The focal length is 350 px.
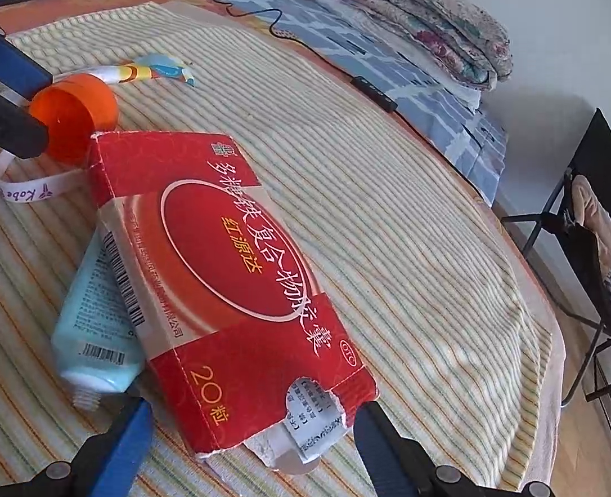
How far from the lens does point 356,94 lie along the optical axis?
1.168 ft

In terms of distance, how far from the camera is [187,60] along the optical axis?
25.7cm

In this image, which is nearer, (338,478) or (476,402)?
(338,478)

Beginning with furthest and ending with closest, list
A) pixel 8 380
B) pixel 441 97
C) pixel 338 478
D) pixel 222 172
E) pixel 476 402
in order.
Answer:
pixel 441 97, pixel 476 402, pixel 222 172, pixel 338 478, pixel 8 380

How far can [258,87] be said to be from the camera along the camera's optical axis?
27.2cm

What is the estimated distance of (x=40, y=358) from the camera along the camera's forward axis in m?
0.094

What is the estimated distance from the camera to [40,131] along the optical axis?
109 millimetres

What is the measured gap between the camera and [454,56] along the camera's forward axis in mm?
958

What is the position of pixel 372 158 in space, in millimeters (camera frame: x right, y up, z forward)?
(56, 75, 278)

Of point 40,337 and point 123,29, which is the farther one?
point 123,29

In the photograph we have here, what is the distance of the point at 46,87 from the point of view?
131 mm

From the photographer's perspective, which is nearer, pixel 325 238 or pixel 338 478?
pixel 338 478

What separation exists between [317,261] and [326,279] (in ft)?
0.035

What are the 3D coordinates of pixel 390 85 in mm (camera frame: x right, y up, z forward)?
(177, 329, 631)

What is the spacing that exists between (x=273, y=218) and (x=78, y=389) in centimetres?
10.9

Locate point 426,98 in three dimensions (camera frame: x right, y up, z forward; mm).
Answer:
(289, 354, 723)

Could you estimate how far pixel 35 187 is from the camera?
0.123 meters

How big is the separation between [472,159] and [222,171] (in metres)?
0.592

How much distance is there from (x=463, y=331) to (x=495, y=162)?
62.2cm

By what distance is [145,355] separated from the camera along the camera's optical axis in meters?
0.098

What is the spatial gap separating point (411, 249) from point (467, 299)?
0.059 m

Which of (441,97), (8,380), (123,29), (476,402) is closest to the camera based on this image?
(8,380)

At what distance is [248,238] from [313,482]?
0.345ft
